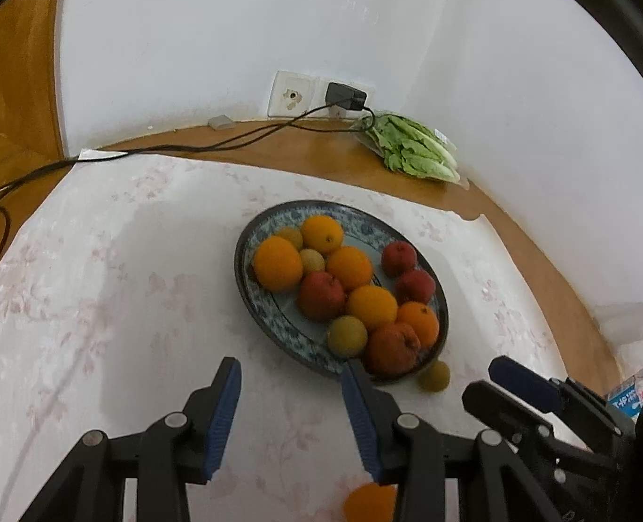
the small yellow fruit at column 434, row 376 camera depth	17.9 cm
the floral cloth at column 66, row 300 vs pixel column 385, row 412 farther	the floral cloth at column 66, row 300
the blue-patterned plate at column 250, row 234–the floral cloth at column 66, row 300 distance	14.5 cm
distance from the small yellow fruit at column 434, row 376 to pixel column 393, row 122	44.0 cm
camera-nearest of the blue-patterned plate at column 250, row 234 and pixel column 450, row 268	the blue-patterned plate at column 250, row 234
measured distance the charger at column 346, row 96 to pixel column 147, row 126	33.9 cm
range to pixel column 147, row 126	31.9 cm
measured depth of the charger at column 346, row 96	46.6 cm
